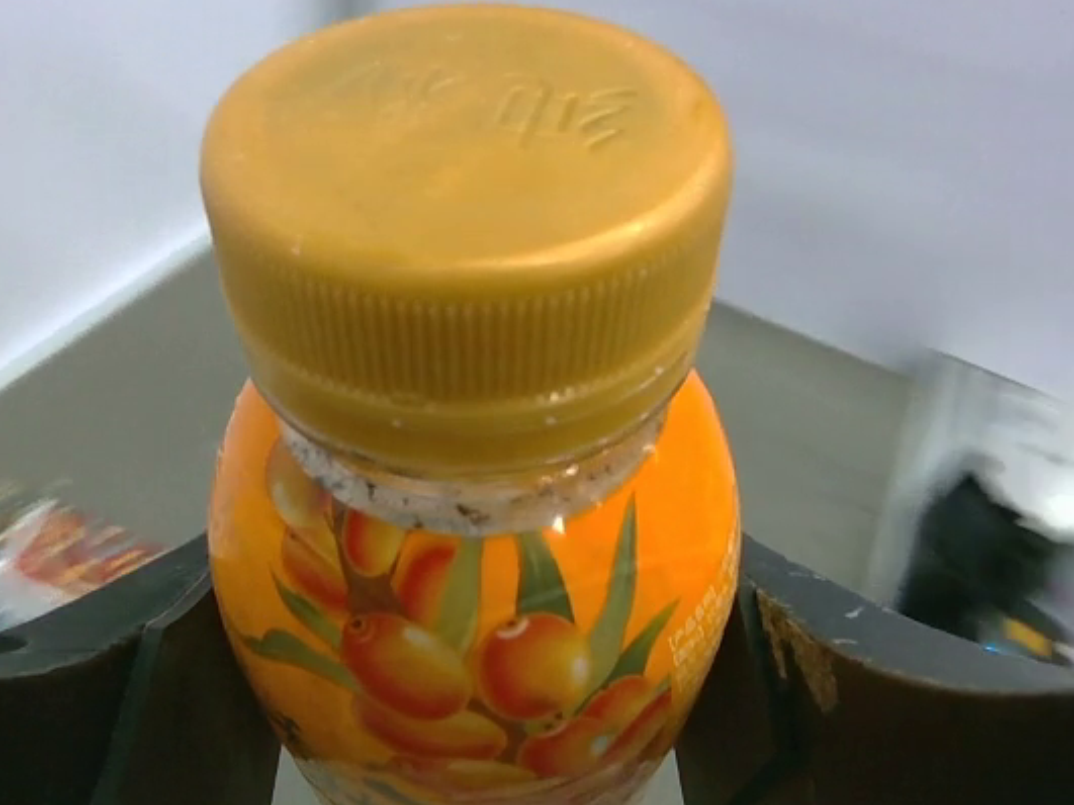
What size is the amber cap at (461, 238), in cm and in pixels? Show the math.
Physical size: about 3.7 cm
Opposite edges: (213, 238), (719, 238)
Size in pixels = 719 - 213 = 506 px
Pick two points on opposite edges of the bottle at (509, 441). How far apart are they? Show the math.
Physical size: about 5.7 cm
Opposite edges: (223, 448), (723, 436)
Size in pixels = sqrt((723 - 223)^2 + (448 - 436)^2) = 500 px
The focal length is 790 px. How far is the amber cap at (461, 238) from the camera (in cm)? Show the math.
Depth = focal length * physical size / size in pixels = 790 * 3.7 / 506 = 5.8 cm
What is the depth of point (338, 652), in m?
0.079
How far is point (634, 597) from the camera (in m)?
0.077
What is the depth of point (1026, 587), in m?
0.490
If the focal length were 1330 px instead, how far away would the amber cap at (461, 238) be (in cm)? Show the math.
Depth = focal length * physical size / size in pixels = 1330 * 3.7 / 506 = 9.7 cm
